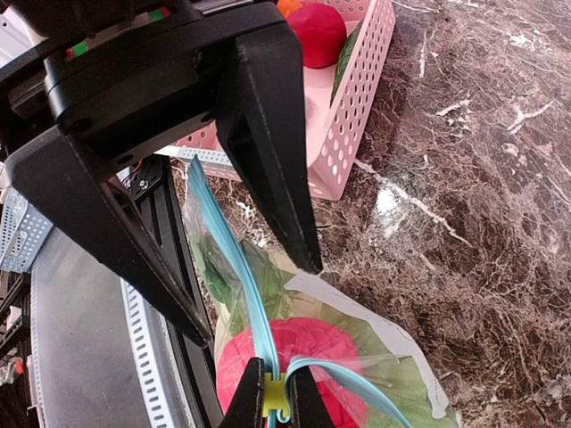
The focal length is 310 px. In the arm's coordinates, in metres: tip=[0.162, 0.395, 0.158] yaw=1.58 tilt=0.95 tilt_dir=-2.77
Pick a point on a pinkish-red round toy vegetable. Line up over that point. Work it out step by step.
Pinkish-red round toy vegetable: pixel (318, 24)
Going straight down, the gripper lands at: (278, 369)
Offset right in the image ≈ 0.008 m
Offset up in the image ≈ 0.319 m
Image right, in the arm's axes = (cos(yaw), sin(yaw)) = (cos(1.58), sin(1.58)) = (-0.009, 1.000)
Image up, in the arm's axes = (-sin(yaw), cos(yaw)) = (-1.000, -0.009)
Move = offset right · image right + offset up · image up = 0.008 · (-0.009, 1.000) + 0.319 · (-1.000, -0.009) = (-0.319, 0.005) m
New position = tip + move = (0.162, 0.395) + (-0.319, 0.005) = (-0.157, 0.400) m
Length of the move = √((-0.319)² + 0.005²) = 0.319 m
Lined up already (within 0.02 m)? 0.319 ≥ 0.02, so no
